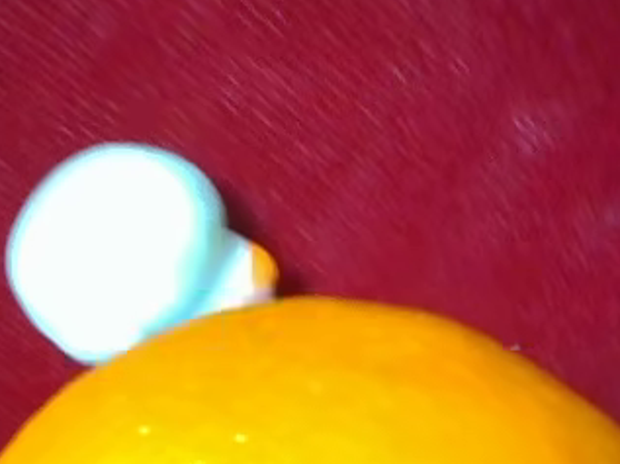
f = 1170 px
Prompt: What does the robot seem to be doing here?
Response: Reaching toward objects on a cloth

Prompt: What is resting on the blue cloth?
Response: The cloth is red, not blue

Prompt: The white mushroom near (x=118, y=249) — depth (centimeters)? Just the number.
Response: 22.6

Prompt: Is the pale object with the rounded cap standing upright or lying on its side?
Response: It looks like it is lying on its side.

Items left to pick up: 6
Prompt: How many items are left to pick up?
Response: 6 items

